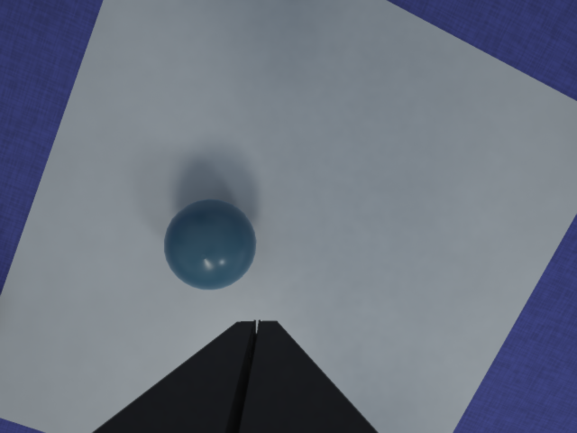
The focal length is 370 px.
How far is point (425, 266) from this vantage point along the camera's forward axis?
32.1 centimetres

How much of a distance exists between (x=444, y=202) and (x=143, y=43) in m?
0.271

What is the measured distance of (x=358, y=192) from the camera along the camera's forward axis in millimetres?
306

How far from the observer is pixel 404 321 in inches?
12.95

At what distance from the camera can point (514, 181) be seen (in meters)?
0.313

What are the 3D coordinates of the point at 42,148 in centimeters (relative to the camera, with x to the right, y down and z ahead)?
(-19.2, -5.3, 28.8)

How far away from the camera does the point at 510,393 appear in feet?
1.149

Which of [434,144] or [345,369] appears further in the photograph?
[345,369]

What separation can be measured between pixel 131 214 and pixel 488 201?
0.299 meters

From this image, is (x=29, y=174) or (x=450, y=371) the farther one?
(x=450, y=371)

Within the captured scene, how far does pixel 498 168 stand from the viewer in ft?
1.017

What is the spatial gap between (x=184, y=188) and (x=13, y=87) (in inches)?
5.76

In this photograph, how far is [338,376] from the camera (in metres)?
0.334

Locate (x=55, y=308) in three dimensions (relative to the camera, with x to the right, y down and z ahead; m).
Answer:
(-0.195, 0.077, 0.308)

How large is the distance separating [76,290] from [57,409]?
11.2 centimetres

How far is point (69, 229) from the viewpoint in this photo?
29.8 cm

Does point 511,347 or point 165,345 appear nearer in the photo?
point 165,345
